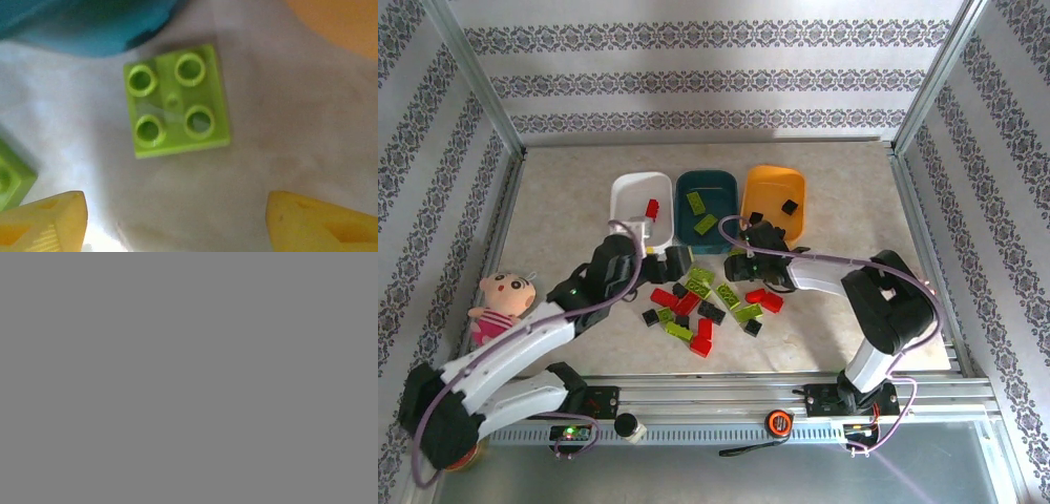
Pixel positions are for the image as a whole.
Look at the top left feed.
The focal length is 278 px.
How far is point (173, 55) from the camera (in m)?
0.09
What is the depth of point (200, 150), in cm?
10.4
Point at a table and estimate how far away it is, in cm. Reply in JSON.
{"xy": [302, 140], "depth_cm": 9.6}
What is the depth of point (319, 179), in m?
0.09
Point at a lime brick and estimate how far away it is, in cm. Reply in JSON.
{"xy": [175, 101], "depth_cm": 8.6}
